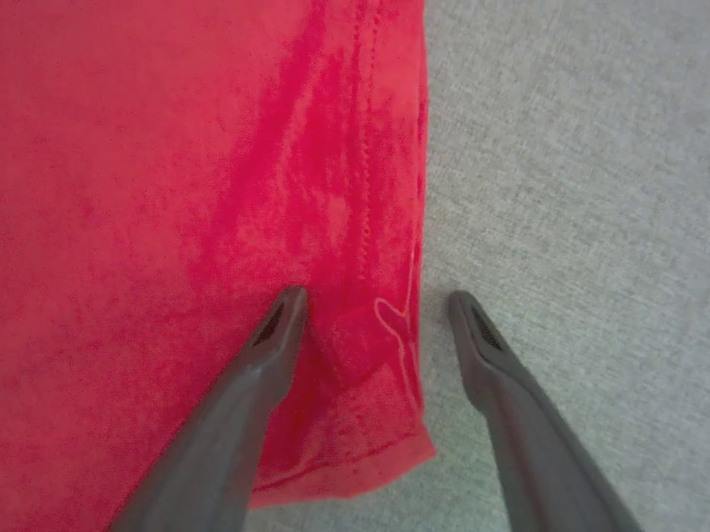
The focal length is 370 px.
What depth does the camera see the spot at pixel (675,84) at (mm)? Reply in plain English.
The distance between the lens and the spot at pixel (675,84) is 108 mm.
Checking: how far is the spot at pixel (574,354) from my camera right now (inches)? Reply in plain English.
The spot at pixel (574,354) is at a depth of 3.9 in.
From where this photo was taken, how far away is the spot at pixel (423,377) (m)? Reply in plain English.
The depth of the spot at pixel (423,377) is 0.097 m.
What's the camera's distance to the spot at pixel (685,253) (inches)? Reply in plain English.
Measured from the camera, the spot at pixel (685,253) is 4.1 in away.
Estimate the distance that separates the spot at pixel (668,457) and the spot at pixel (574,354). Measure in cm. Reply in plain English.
The distance of the spot at pixel (668,457) from the spot at pixel (574,354) is about 4.2 cm.
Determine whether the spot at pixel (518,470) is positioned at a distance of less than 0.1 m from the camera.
yes
